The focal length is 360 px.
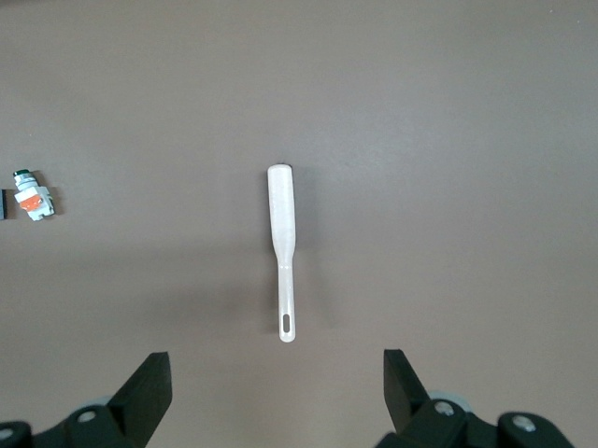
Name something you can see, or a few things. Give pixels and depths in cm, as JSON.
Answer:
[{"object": "component", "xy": [30, 198], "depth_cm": 58.8}, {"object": "brush", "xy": [283, 251], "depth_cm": 57.4}]

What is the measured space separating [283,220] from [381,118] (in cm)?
23.9

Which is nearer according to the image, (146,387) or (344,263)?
(146,387)

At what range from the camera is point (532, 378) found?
64.7 centimetres

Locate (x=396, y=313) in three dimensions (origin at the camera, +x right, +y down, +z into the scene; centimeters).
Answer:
(16.8, 15.4, 63.5)

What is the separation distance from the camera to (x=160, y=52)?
1.944 feet

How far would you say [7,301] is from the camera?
634mm

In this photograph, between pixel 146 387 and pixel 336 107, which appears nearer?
pixel 146 387

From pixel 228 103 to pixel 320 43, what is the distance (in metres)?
0.180

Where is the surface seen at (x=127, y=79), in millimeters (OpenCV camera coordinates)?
(-289, -243, 597)

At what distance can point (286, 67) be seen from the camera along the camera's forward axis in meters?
0.595

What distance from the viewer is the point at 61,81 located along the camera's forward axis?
597 millimetres

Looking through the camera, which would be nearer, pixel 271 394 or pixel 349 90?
pixel 349 90

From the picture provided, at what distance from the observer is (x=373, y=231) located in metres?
0.621

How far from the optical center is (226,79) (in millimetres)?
597

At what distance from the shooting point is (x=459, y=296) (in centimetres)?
63.2

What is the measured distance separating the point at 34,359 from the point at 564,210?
97.3 cm

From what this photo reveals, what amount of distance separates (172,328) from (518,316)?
61.3 centimetres
